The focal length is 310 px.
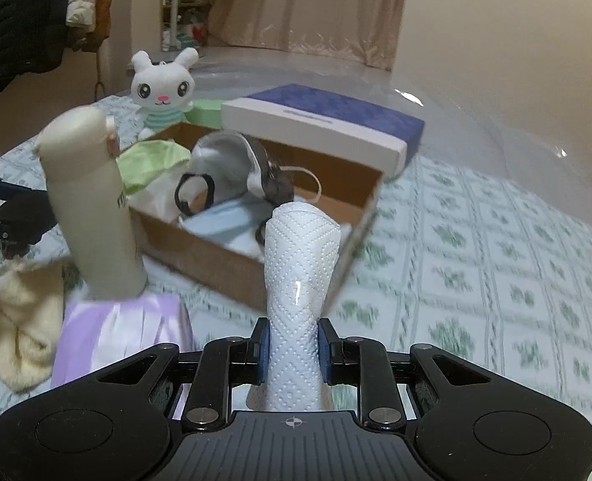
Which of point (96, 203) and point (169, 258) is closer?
point (96, 203)

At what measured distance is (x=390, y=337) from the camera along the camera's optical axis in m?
0.265

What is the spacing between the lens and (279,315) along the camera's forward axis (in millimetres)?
132

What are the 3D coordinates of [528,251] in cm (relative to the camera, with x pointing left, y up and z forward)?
(-34.9, -1.3, 37.0)

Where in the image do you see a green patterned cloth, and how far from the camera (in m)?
(501, 275), 0.329 m

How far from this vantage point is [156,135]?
0.423 m

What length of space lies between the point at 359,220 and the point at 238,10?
2212 mm

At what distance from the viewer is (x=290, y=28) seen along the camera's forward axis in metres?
1.721

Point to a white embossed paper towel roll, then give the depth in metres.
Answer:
(298,279), 0.144 metres

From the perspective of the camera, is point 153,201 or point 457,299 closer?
point 457,299

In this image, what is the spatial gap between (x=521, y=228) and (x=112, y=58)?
2.042 meters

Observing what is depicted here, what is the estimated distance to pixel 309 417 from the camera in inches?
2.39

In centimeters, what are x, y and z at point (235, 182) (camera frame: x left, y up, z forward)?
(7.3, 7.0, 36.8)

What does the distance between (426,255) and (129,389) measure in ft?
1.146

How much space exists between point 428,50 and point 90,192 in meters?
1.273

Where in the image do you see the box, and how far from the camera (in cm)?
(219, 259), 25.7 cm

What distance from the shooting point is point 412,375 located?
87 mm

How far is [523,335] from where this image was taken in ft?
0.856

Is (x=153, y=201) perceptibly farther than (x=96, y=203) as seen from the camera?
Yes

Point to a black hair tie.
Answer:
(194, 192)

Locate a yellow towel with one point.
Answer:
[10, 321]

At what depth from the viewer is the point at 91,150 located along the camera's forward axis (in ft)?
0.583

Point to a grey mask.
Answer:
(227,163)
